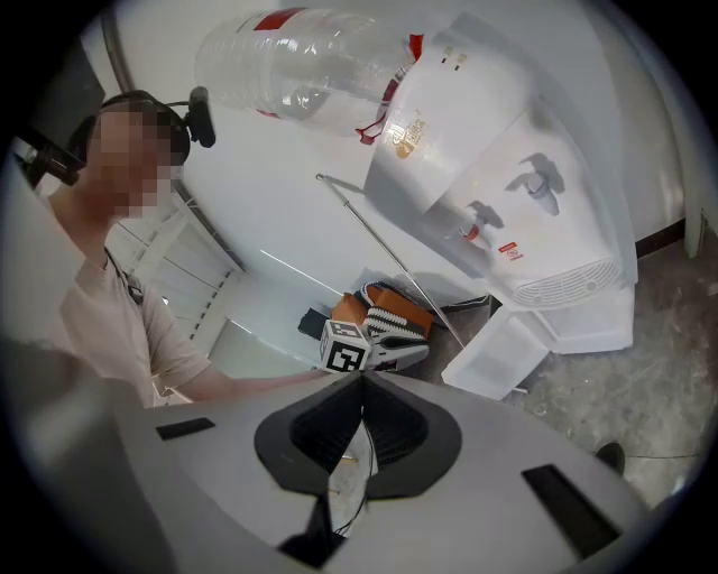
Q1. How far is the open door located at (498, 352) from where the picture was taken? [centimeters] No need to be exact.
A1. 43 cm

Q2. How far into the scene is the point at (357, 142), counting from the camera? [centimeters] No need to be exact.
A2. 43 cm

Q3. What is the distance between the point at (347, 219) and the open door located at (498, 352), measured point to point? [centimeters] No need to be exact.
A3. 81 cm

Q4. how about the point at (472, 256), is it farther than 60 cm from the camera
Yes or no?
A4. No

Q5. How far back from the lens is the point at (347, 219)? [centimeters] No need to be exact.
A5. 77 cm

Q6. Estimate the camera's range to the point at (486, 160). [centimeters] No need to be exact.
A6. 15 cm

